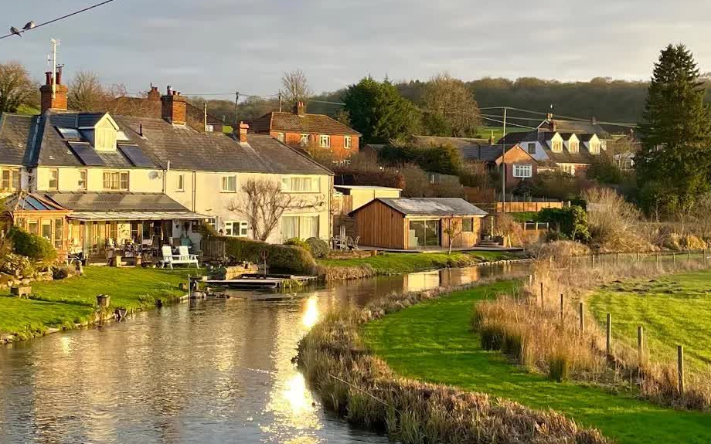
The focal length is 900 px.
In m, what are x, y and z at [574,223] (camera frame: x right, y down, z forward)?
(15.17, 0.10, 62.14)

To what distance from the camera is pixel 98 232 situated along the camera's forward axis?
4494 cm

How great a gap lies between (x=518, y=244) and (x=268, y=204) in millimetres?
20733

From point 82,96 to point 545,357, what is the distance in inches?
2639

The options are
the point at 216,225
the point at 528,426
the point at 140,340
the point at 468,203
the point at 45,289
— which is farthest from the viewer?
the point at 468,203

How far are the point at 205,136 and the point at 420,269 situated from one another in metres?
15.8

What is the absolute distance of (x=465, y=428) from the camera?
15.8 meters

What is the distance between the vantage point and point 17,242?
36.2 m

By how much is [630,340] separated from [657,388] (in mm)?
6469

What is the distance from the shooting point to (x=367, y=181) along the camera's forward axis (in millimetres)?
71924

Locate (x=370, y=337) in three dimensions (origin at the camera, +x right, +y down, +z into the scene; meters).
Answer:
(0.43, 3.26, 25.53)

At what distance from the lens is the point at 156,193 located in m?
49.5

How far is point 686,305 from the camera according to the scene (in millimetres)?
31767

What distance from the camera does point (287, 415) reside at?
61.2ft

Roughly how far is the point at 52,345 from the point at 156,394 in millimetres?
6763

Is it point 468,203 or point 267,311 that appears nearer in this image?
point 267,311

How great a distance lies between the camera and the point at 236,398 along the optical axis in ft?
65.8

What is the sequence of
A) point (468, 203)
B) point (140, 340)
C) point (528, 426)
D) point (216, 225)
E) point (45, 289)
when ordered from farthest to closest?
point (468, 203) > point (216, 225) > point (45, 289) > point (140, 340) > point (528, 426)

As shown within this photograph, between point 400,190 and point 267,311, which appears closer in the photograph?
point 267,311

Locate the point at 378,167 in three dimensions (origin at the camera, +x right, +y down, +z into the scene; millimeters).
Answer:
(1951, -4675, 77238)

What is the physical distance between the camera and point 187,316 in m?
31.9

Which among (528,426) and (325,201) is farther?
(325,201)

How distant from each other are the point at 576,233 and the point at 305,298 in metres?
29.9
